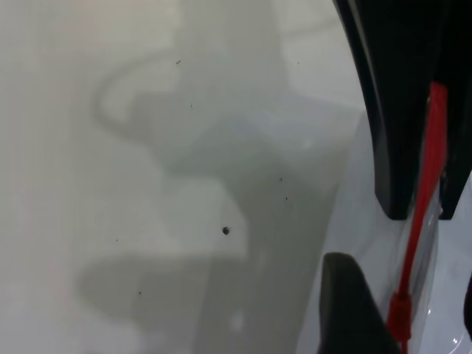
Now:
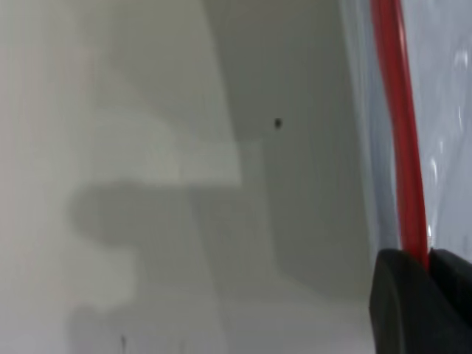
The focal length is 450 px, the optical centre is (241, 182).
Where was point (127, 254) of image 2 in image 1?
out of view
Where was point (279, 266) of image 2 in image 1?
out of view
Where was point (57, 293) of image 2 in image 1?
out of view
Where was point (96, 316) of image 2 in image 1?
out of view
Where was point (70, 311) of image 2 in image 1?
out of view
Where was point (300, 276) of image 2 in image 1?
out of view
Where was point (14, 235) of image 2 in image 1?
out of view
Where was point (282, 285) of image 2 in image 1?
out of view
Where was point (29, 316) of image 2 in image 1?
out of view
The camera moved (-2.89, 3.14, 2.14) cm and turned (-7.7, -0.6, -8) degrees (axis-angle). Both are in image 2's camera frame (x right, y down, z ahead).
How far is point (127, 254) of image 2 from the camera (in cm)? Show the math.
Match in image 1: out of view, so can't triangulate
Depth ~ 23.3 cm
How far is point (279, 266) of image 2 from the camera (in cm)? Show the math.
Match in image 1: out of view, so can't triangulate
Depth ~ 24.8 cm
